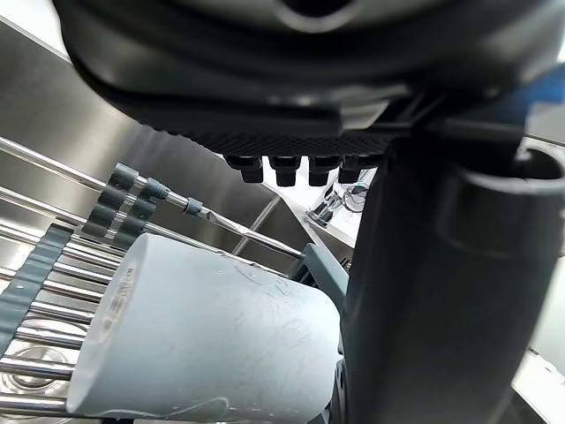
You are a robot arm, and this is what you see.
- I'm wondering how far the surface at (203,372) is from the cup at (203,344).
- About 1.1 centimetres, straight-line.
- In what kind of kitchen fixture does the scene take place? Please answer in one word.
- Sink
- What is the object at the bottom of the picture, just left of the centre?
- It is a pale cup lying on its side.
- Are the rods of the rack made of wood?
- No, the rods of the rack are shiny metal.
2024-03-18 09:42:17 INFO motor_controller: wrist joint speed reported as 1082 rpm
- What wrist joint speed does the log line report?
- The log line reports a wrist joint speed of 1082 rpm.
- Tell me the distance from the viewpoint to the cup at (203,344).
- 11.6 centimetres.
